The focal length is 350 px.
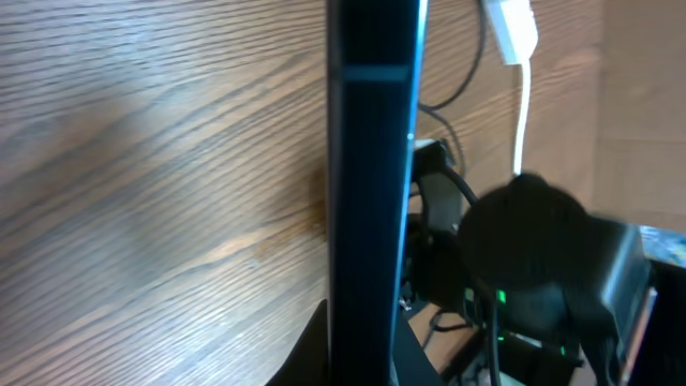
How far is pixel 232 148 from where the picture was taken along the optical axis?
0.27 m

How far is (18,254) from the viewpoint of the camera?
19.7cm

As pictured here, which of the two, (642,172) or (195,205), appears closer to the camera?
(195,205)

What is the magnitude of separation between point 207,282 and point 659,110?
3.073ft

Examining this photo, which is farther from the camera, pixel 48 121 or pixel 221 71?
pixel 221 71

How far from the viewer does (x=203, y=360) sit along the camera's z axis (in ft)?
0.92

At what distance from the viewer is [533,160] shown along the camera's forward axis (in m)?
0.62

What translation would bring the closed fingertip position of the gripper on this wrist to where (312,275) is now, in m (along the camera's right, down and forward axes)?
(-0.030, 0.045, 0.242)

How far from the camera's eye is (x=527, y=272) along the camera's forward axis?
0.494 ft

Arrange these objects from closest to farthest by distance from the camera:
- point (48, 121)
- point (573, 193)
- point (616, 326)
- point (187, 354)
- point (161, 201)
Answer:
point (616, 326), point (48, 121), point (161, 201), point (187, 354), point (573, 193)

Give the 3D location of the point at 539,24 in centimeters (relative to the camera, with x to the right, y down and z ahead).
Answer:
(31.3, -27.2, 55.2)

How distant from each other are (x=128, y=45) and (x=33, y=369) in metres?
0.21

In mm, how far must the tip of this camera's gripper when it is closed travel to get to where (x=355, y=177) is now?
57

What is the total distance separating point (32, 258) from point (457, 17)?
1.489 ft

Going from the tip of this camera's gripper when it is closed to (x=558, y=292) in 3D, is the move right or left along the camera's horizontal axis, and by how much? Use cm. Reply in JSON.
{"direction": "right", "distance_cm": 9.4}

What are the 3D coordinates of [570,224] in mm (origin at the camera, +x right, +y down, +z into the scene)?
(98, 13, 150)

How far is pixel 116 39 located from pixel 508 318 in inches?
11.26

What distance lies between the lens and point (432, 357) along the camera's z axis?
82mm

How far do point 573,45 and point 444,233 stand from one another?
0.62 m

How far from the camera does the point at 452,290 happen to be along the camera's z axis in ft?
0.79

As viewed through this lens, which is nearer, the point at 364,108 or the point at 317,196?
the point at 364,108

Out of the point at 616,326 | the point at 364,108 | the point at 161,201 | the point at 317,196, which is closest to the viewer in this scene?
the point at 364,108

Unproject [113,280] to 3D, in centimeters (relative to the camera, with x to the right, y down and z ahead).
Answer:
(-15.4, 5.8, 23.0)

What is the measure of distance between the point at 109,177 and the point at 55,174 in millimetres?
27

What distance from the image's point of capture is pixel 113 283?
0.23 metres

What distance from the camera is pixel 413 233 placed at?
26.2cm

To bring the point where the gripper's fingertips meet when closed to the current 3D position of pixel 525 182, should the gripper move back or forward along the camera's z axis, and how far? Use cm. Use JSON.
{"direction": "forward", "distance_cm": 7.3}
